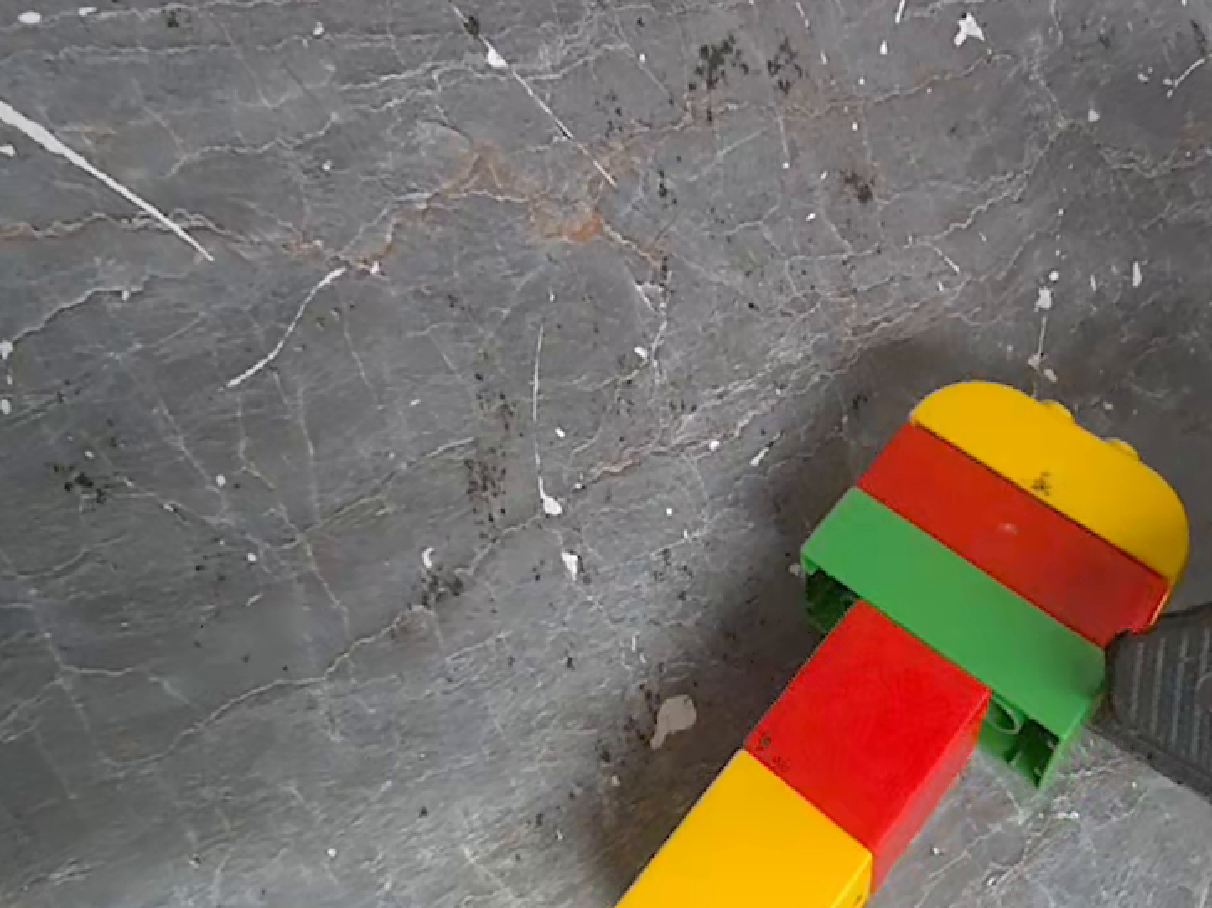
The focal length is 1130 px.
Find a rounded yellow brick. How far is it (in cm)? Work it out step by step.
Location: (1020, 433)
Endpoints: (944, 387), (1187, 536)
Size in pixels = √((1187 − 944)² + (536 − 387)²) = 285 px
Real size ≈ 5.6 cm
Depth = focal length × real size / size in pixels = 1130 × 5.6 / 285 = 22.2 cm
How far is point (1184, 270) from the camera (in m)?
0.332
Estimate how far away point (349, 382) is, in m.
0.225
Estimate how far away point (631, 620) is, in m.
0.243
